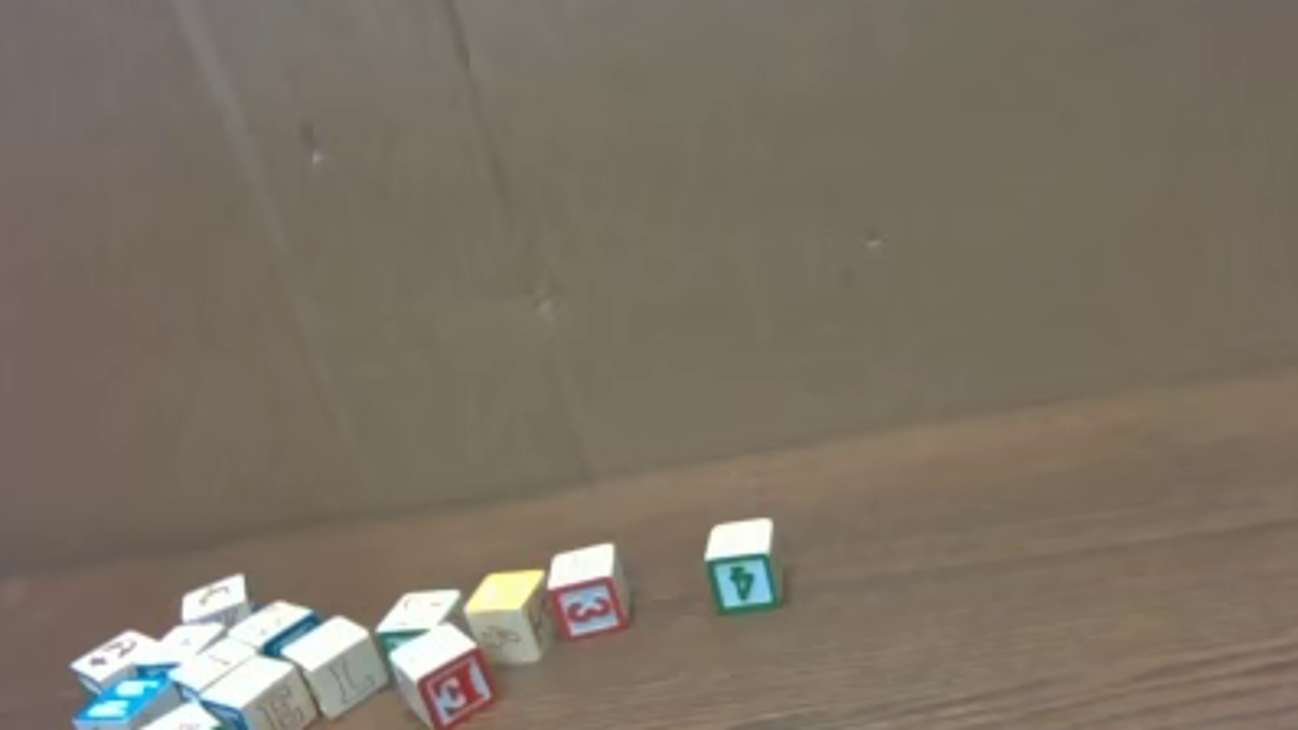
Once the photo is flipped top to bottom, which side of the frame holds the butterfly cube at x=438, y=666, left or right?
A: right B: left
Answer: B
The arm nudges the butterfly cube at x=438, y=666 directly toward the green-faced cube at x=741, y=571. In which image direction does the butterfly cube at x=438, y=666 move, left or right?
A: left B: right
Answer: B
